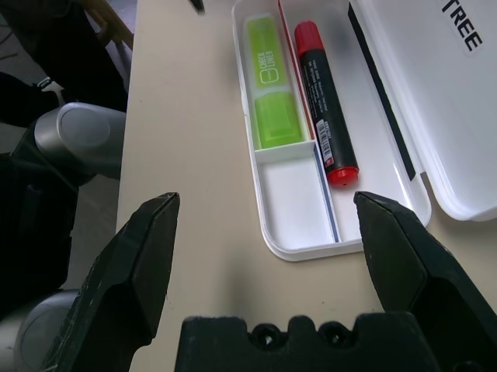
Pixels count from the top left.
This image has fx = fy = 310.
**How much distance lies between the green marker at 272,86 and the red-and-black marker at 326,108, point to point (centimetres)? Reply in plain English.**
Estimated: 3.8 centimetres.

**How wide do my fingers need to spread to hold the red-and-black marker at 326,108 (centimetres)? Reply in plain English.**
About 1.7 centimetres across.

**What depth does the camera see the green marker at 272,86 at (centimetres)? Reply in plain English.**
The depth is 19.4 centimetres.

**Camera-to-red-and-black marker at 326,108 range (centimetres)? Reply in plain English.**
Close to 17.9 centimetres.

